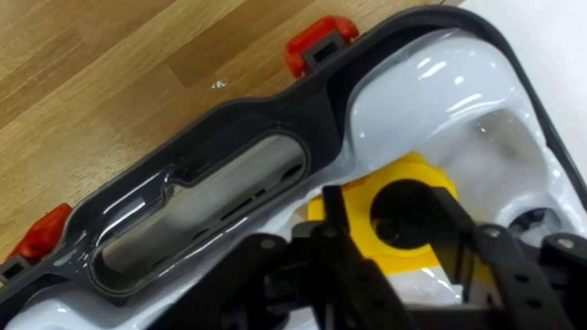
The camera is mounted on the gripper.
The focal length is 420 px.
Which has more distance from the camera: the surface at 195,295 or the surface at 280,25?
Answer:
The surface at 280,25.
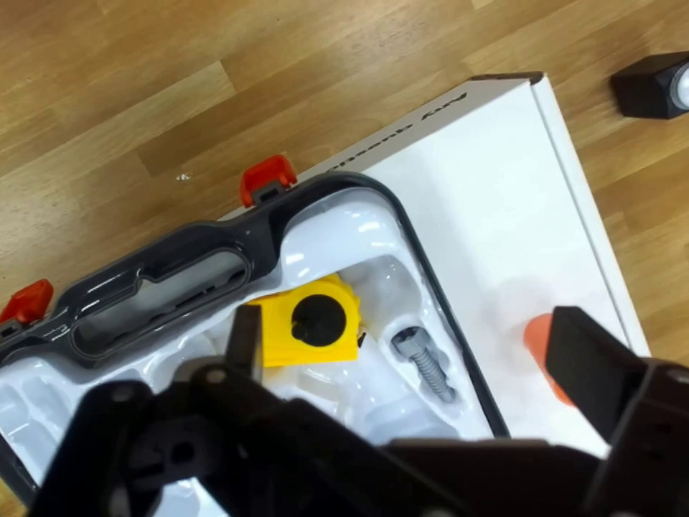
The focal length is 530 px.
Which has more distance from the camera: the surface at 559,328 or the surface at 255,91?
Answer:
The surface at 255,91.
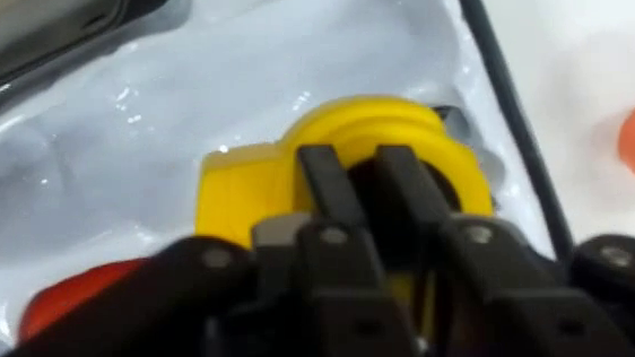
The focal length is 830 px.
Which has more distance from the camera: the surface at 313,27 or the surface at 607,219?
Answer:
The surface at 607,219.
